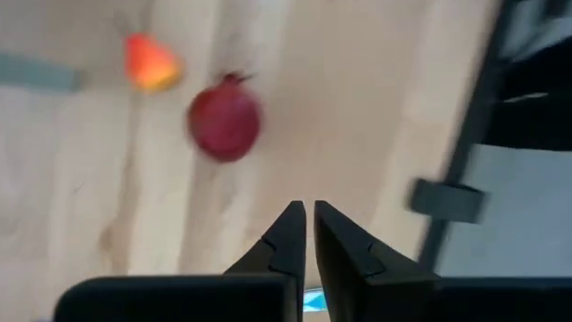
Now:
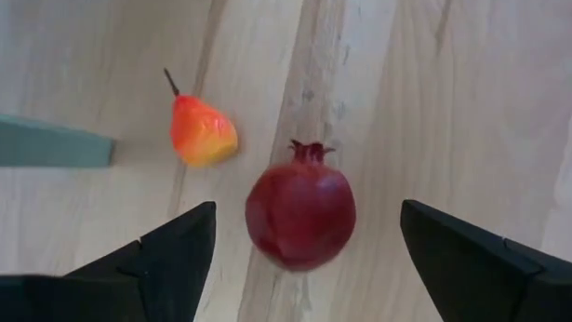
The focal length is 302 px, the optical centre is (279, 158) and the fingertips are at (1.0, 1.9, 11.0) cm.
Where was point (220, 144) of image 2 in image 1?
[165, 74]
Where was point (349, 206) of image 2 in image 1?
[255, 116]
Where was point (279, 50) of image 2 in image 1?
[209, 1]
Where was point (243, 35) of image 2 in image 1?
out of view
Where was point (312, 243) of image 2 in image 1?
[229, 138]
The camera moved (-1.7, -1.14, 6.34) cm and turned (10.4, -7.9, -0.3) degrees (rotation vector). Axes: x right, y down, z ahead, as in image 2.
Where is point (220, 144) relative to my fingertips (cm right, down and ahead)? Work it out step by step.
In image 1: (165, 74)
Lens distortion: small, but there's too little parallax to triangulate reliably
Estimated depth ≈ 13.7 cm
Right of the camera = (x − centre x) × depth ÷ focal length = (220 − 279) × 13.7 ÷ 302 = -2.7 cm
Down from the camera = (y − centre y) × depth ÷ focal length = (144 − 158) × 13.7 ÷ 302 = -0.6 cm
Offset = (right, down, depth) − fingertips = (-2.7, -0.6, 13.7) − (1.0, 1.9, 11.0) = (-3.7, -2.5, 2.7) cm
Would closing now pinch that exact spot? no
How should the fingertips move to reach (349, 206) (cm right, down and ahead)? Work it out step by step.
In image 1: (255, 116)
Lens distortion: small
Corrected for the turn = (255, 116) rotated by (-10.4, 7.9, 0.3) degrees = (297, 171)
Parallax in x = 297 − 349 = -52 px
Pixels from centre = 297 − 279 = 18 px
Depth = (focal length × move right − pixels from centre × move ahead) ÷ parallax = (302 × (-1.7) − 18 × 6.34) ÷ (-52) = (-513.4 − 114.12) ÷ (-52) = -627.52 ÷ (-52) = 12.1 cm
Right of the camera = (x − centre x) × depth ÷ focal length = (349 − 279) × 12.1 ÷ 302 = 2.8 cm
Down from the camera = (y − centre y) × depth ÷ focal length = (206 − 158) × 12.1 ÷ 302 = 1.9 cm
Offset = (right, down, depth) − fingertips = (2.8, 1.9, 12.1) − (1.0, 1.9, 11.0) = (1.8, 0.0, 1.1) cm
Would closing now pinch that exact spot? maybe
